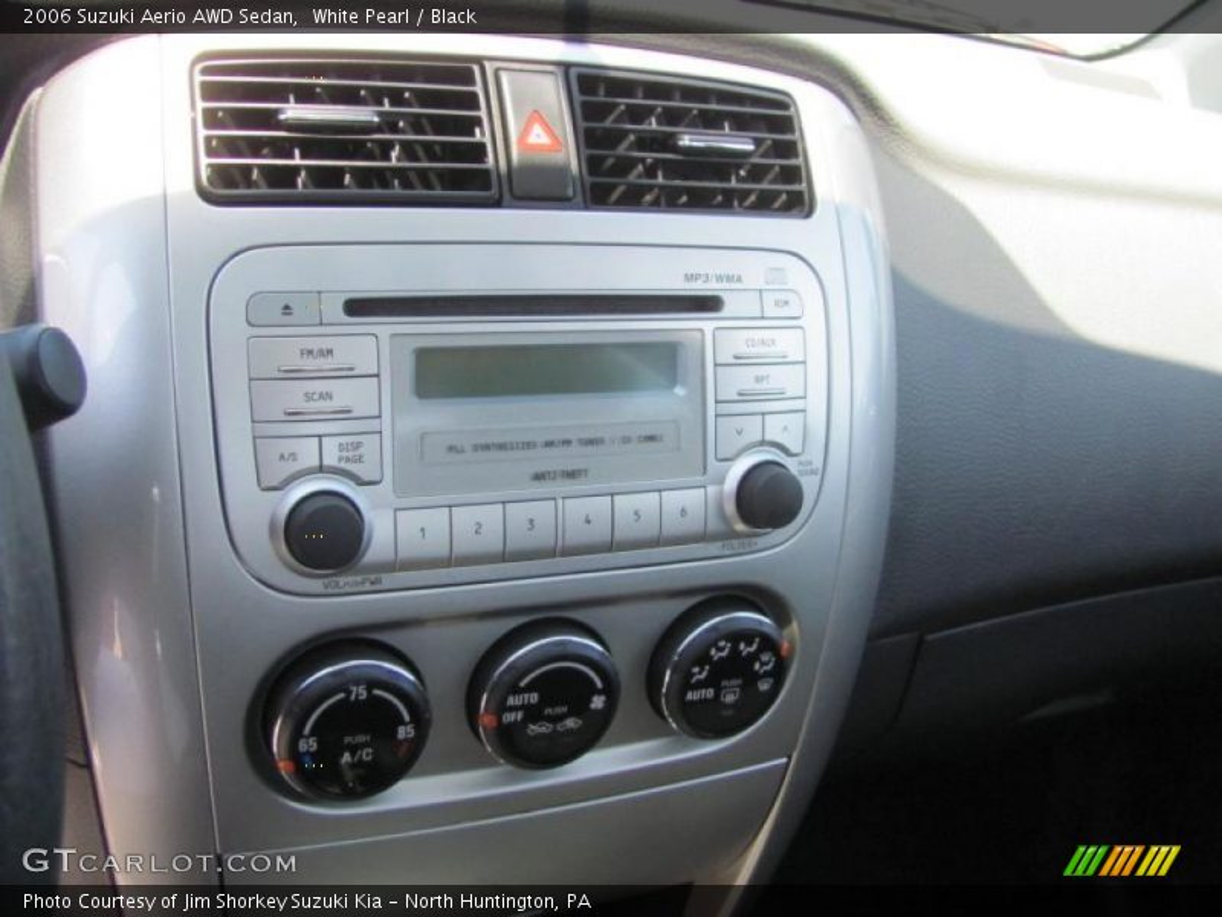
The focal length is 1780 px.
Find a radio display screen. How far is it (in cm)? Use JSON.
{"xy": [547, 369], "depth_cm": 61.4}
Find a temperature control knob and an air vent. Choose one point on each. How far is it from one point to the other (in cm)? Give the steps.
Temperature control knob: pixel (345, 722), depth ≈ 59.8 cm
Air vent: pixel (342, 132), depth ≈ 58.1 cm
Difference in the image plane ≈ 19.5 cm
Depth difference = 59.8 - 58.1 = 1.7 cm
Straight-line distance = √(difference in the image plane² + depth difference²) = √(19.5² + 1.7²) = 19.6 cm
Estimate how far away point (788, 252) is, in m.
0.653
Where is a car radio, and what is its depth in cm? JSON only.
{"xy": [514, 410], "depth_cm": 60.9}
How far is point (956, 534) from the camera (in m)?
0.732
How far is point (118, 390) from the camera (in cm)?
56.8
